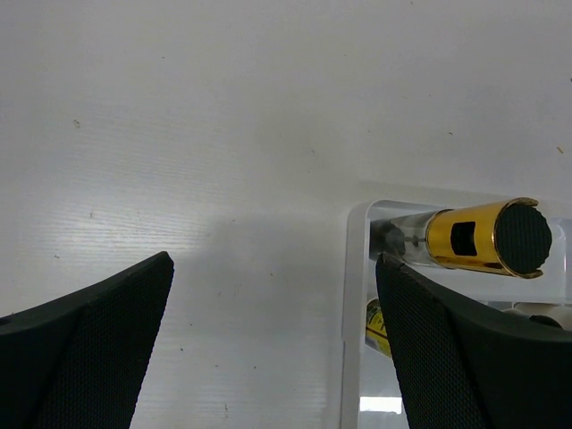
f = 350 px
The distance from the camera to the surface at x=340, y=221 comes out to 34 cm.
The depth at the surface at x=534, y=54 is 41 cm.
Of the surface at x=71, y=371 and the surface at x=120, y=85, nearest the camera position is the surface at x=71, y=371.
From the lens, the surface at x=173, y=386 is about 30 cm away.
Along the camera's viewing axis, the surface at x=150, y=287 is 12 cm out.
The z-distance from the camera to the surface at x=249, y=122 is 33 cm.
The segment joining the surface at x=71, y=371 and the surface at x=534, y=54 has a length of 53 cm.
